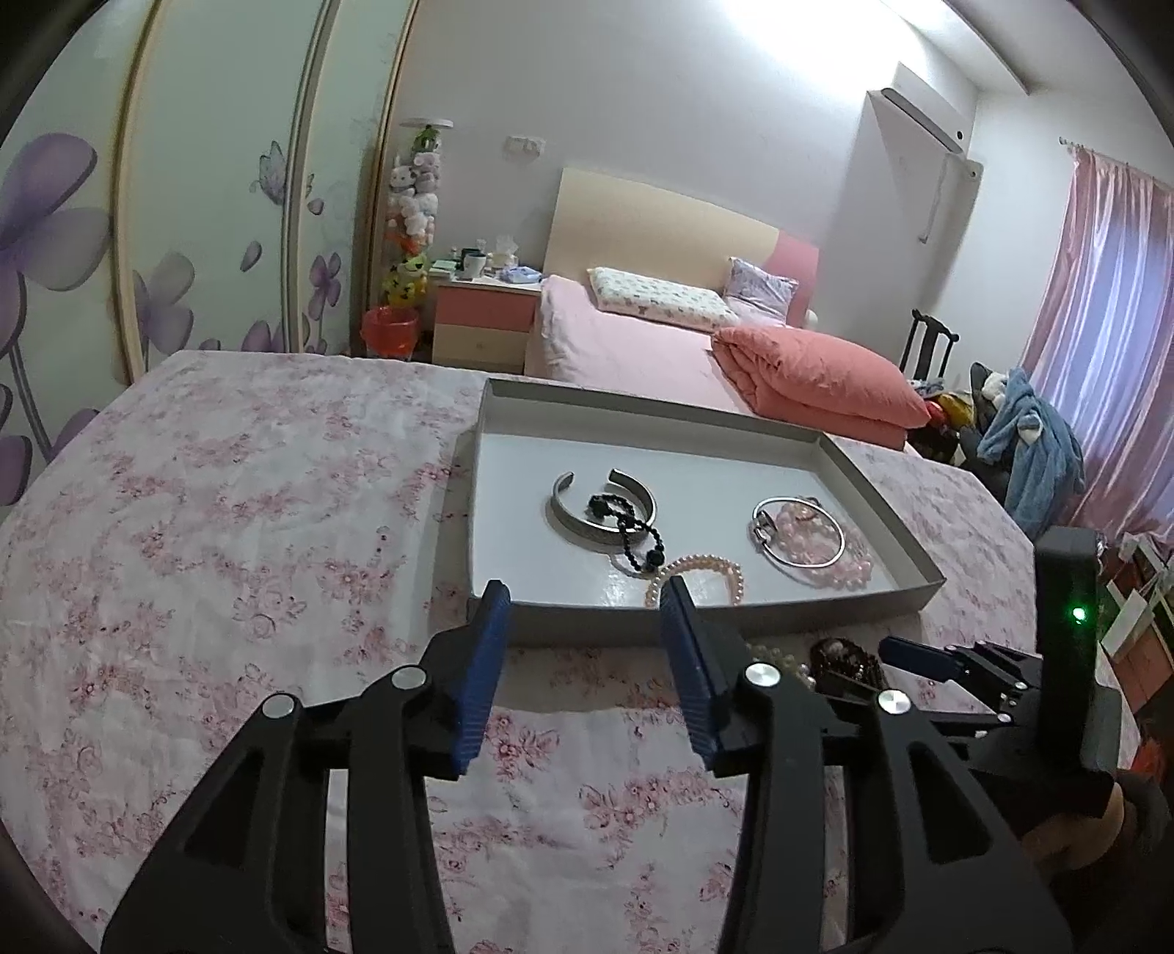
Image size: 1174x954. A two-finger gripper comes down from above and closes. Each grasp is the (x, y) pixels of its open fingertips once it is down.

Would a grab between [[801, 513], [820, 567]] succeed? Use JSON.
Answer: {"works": false, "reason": "too_narrow"}

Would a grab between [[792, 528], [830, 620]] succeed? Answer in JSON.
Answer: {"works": false, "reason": "finger_hits_object"}

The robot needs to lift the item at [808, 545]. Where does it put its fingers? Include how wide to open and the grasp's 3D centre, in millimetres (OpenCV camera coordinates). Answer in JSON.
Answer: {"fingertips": [[776, 505], [824, 583]], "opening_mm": 82, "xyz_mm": [157, 48, 304]}

